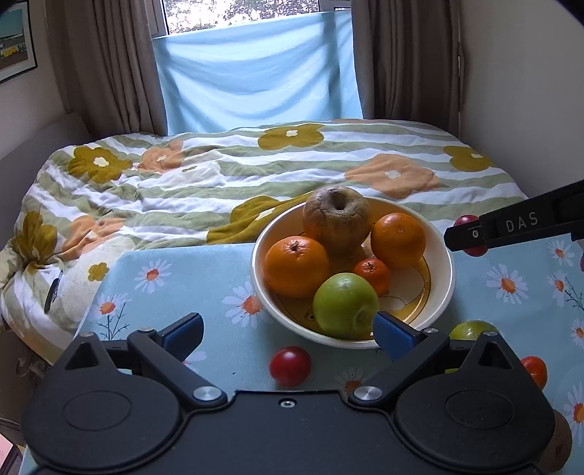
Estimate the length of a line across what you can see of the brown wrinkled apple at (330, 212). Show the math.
Real span ≈ 6.9 cm
Edge pixels: (309, 197), (365, 238)
Apparent span = sqrt((365 - 309)^2 + (238 - 197)^2) = 69 px
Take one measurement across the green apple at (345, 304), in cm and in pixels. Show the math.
Real span ≈ 5.1 cm
Edge pixels: (336, 337), (355, 274)
Apparent span = sqrt((355 - 336)^2 + (337 - 274)^2) = 66 px
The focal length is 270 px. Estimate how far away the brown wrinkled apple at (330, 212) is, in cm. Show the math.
Distance from the camera = focal length * real span / apparent span = 270 * 6.9 / 69 = 27.0 cm
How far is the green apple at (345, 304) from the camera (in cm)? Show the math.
Distance from the camera = focal length * real span / apparent span = 270 * 5.1 / 66 = 20.9 cm
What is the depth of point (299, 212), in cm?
31.4
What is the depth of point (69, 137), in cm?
103.3
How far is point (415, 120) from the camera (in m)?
1.22
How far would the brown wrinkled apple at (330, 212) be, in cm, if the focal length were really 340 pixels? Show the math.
Distance from the camera = focal length * real span / apparent span = 340 * 6.9 / 69 = 34.0 cm
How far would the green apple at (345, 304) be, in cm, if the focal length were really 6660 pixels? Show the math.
Distance from the camera = focal length * real span / apparent span = 6660 * 5.1 / 66 = 514.6 cm
